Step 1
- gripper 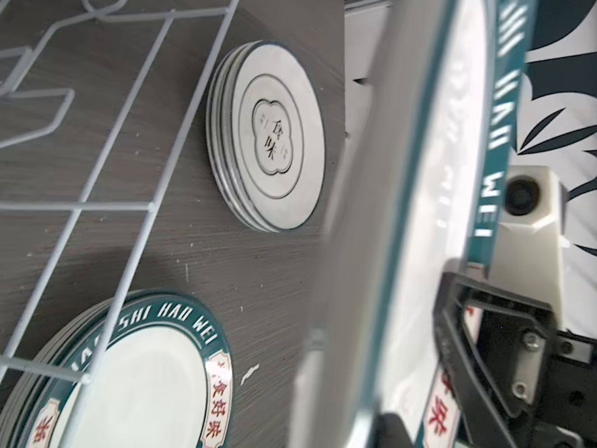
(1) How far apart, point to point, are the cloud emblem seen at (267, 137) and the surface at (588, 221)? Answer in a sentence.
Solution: As the crow flies, the cloud emblem seen at (267, 137) to the surface at (588, 221) is 51.8 centimetres.
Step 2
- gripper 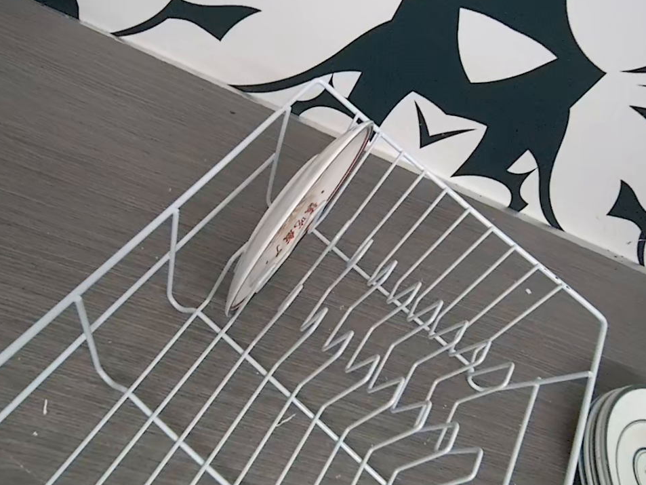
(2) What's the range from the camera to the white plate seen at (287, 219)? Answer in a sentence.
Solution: The picture puts the white plate seen at (287, 219) at a depth of 28.2 centimetres.
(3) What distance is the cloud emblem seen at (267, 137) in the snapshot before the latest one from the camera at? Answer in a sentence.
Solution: The picture puts the cloud emblem seen at (267, 137) in the snapshot before the latest one at a depth of 48.4 centimetres.
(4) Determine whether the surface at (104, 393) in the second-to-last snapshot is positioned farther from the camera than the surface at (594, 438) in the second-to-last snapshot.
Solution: yes
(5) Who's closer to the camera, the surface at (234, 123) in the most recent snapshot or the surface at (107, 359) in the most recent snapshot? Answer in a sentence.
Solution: From the camera's viewpoint, the closer of the surface at (234, 123) in the most recent snapshot and the surface at (107, 359) in the most recent snapshot is the surface at (107, 359) in the most recent snapshot.
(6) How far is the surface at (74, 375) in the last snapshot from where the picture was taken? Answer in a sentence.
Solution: The estimated depth of the surface at (74, 375) in the last snapshot from the camera is 32.2 centimetres.
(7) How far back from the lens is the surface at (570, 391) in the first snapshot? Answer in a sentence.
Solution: The surface at (570, 391) in the first snapshot has a depth from the camera of 17.2 centimetres.
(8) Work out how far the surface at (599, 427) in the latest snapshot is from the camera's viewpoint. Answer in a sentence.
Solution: The distance between the lens and the surface at (599, 427) in the latest snapshot is 47.9 centimetres.
